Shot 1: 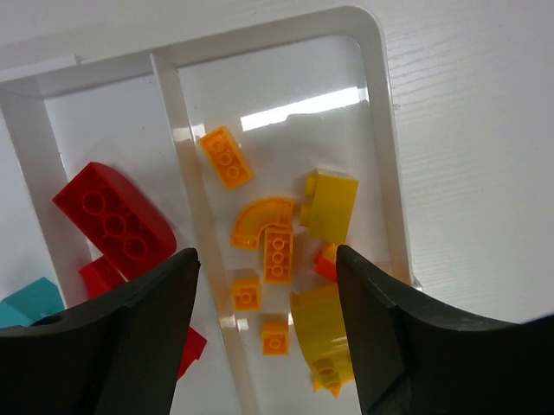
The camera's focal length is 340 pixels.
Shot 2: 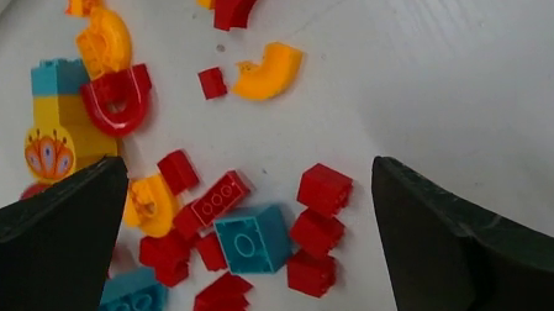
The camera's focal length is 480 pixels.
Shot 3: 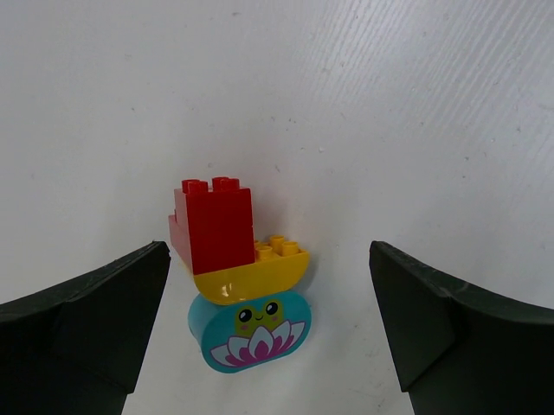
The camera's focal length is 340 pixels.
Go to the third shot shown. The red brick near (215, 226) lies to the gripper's left.
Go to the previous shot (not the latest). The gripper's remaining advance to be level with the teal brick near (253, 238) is 3 cm.
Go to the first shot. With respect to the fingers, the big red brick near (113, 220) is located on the left.
